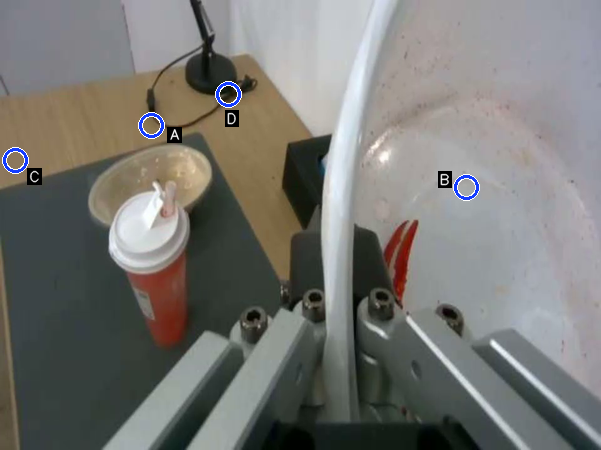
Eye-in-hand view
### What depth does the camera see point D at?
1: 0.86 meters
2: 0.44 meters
1: 0.86 meters

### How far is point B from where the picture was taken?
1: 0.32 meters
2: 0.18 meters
2: 0.18 meters

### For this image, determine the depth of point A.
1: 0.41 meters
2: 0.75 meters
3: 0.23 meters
2: 0.75 meters

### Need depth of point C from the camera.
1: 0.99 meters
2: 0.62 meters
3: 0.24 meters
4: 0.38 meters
2: 0.62 meters

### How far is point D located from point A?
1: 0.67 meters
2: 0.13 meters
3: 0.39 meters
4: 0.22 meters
4: 0.22 meters

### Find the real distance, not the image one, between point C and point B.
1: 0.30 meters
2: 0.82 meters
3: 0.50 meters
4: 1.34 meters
2: 0.82 meters

